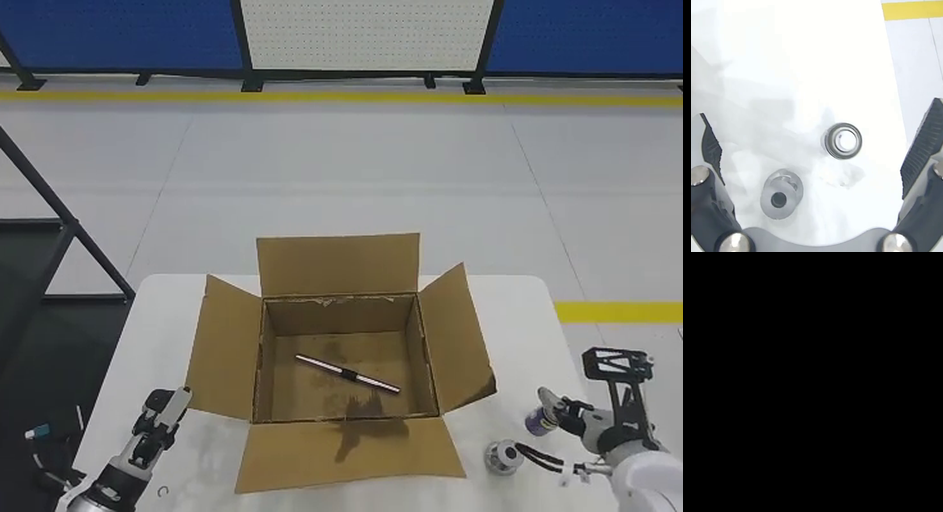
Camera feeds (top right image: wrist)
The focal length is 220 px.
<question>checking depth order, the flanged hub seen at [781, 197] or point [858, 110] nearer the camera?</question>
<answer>The flanged hub seen at [781, 197]</answer>
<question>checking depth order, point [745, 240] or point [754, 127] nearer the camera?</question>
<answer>Point [745, 240]</answer>
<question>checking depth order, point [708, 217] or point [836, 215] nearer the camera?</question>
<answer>Point [708, 217]</answer>
